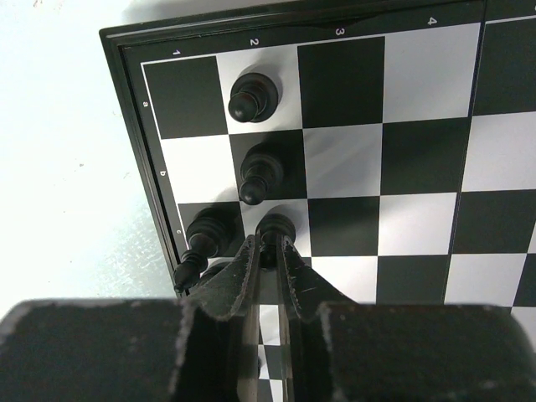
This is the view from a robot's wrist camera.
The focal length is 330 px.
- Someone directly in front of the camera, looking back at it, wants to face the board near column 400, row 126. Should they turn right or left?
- left
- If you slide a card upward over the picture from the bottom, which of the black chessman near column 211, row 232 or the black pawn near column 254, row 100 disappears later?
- the black pawn
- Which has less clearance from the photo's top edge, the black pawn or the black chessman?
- the black pawn
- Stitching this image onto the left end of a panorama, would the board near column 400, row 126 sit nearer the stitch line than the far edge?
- yes
